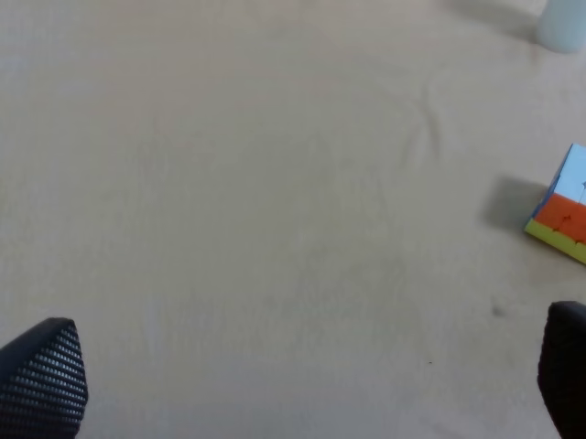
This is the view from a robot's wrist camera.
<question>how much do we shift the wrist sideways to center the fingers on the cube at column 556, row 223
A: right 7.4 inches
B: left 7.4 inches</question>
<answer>A</answer>
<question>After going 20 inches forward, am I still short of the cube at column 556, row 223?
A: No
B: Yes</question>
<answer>A</answer>
